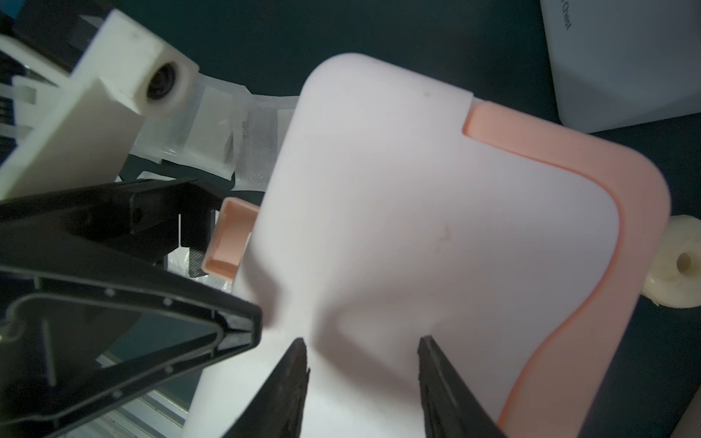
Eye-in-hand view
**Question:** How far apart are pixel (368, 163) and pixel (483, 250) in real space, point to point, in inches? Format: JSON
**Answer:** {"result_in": 2.2}

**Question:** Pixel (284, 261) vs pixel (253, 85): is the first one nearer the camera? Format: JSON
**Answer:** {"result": true}

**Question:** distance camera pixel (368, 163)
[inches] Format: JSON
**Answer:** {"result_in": 4.1}

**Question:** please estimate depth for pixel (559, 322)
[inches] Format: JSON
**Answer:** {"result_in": 3.5}

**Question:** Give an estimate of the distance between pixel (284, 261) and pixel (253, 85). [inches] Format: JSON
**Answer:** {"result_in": 9.6}

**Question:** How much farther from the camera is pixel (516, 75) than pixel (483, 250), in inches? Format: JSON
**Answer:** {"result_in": 5.6}

